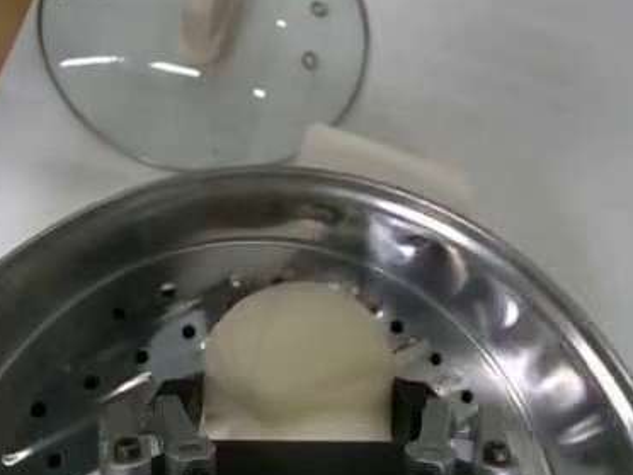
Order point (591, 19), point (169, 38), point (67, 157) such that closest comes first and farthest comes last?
point (67, 157) < point (169, 38) < point (591, 19)

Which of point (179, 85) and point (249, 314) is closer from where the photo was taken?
point (249, 314)

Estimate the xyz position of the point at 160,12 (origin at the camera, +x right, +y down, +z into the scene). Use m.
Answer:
(-0.136, -0.194, 0.484)

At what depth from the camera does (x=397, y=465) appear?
0.519 ft

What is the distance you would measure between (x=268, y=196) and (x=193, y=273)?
0.063 m

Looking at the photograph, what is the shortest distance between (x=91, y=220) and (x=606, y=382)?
203mm

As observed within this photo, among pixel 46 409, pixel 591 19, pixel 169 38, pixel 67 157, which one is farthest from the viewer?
pixel 591 19

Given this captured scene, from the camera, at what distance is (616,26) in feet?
1.964

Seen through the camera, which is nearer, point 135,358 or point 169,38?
point 135,358

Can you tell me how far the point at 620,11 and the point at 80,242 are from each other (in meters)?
0.610

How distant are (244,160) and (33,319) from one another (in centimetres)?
26.0

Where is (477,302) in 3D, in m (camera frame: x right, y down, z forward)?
(0.070, 0.029, 0.254)

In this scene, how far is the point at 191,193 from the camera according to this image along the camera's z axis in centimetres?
21.3

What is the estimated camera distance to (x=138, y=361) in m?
0.247

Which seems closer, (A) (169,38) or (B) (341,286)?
(B) (341,286)

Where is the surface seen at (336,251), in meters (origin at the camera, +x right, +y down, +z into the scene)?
(0.008, 0.007, 0.269)

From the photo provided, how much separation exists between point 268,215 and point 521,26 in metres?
0.438

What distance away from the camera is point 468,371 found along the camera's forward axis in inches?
10.72

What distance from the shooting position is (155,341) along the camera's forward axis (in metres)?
0.250

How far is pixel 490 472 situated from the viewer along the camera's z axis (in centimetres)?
15.1

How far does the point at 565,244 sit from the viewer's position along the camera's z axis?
1.649 ft

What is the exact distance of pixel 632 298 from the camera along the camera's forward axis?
0.500m

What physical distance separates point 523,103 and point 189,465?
1.612 feet
